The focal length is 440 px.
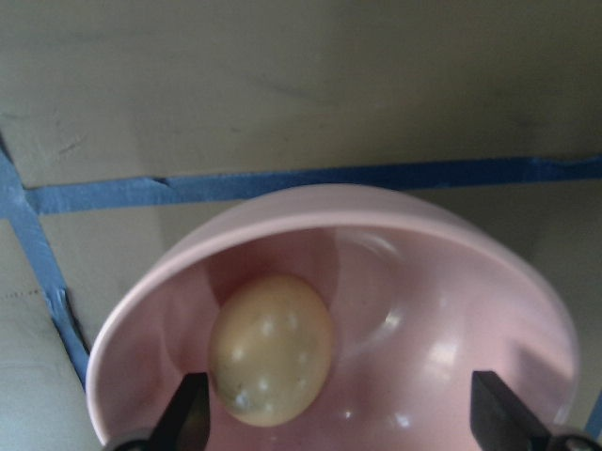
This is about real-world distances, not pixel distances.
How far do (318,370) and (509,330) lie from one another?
0.203 feet

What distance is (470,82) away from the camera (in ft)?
0.430

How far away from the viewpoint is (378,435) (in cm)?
16.9

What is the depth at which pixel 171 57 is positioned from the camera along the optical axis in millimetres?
125

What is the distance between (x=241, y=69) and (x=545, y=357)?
0.121 m

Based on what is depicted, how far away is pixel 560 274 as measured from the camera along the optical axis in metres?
0.169

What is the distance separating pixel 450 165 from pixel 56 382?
18.8cm

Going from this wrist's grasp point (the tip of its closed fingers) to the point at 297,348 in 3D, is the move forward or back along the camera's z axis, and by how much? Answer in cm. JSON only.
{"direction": "back", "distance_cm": 2.0}

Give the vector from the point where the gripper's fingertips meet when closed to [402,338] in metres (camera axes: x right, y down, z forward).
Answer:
(0.026, -0.014, 0.009)

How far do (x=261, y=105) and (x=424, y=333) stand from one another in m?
0.102

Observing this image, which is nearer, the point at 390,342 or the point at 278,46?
the point at 278,46

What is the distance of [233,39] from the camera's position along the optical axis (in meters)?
0.123

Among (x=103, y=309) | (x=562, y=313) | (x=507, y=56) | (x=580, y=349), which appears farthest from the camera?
(x=580, y=349)

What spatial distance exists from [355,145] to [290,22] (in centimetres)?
4.1

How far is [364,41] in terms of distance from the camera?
4.89 inches

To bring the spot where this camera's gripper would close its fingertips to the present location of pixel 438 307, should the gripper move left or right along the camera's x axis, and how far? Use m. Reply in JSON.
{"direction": "right", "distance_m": 0.036}

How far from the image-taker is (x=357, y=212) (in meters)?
0.088

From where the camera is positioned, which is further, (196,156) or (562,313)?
(196,156)

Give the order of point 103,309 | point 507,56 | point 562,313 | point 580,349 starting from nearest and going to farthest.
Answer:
point 562,313
point 507,56
point 103,309
point 580,349

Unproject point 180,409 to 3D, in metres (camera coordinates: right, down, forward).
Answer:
(-0.035, 0.052, 0.122)

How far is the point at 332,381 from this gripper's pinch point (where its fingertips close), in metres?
0.020

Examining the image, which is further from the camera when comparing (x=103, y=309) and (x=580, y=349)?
(x=580, y=349)

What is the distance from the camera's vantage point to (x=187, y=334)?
154 mm

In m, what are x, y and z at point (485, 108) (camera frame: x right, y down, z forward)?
(0.056, -0.036, 0.135)

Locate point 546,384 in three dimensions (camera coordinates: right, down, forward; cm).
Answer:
(7.1, 4.7, 12.7)

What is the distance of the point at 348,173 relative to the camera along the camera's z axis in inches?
5.66

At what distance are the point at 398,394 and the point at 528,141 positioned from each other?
0.105 meters
